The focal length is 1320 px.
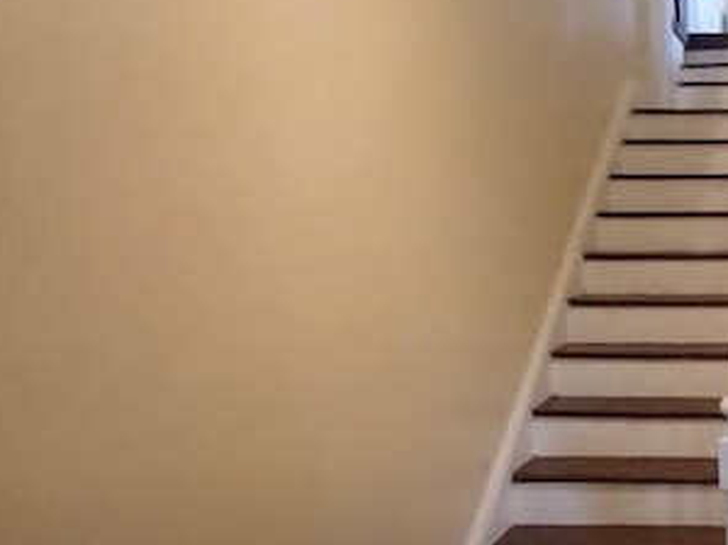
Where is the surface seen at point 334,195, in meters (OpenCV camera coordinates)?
(-0.06, -0.15, 2.65)

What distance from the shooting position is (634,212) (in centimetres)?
508

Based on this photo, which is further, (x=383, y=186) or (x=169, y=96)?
(x=383, y=186)

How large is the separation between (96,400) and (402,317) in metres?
1.31

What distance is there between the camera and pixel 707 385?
13.9ft

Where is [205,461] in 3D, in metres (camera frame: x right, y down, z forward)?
(-0.25, 0.30, 2.11)

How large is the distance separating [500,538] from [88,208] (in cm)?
228

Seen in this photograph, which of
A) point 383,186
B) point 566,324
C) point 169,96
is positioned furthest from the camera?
point 566,324

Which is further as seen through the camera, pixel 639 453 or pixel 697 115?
pixel 697 115

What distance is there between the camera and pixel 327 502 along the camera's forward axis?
259cm

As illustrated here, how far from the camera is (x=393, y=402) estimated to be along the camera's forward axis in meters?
2.97

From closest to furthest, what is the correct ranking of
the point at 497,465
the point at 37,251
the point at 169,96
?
the point at 37,251 → the point at 169,96 → the point at 497,465

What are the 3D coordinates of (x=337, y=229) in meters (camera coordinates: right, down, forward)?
(-0.05, -0.08, 2.66)

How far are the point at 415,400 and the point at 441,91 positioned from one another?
2.66 ft

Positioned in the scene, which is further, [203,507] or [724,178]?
[724,178]

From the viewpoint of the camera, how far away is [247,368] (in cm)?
225

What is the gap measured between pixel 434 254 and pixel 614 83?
2580mm

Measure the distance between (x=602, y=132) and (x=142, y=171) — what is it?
144 inches

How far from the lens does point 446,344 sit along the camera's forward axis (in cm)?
339

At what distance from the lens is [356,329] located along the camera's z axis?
9.03 ft

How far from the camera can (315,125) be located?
2560mm

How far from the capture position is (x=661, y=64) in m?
6.50

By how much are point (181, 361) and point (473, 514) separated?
1790mm
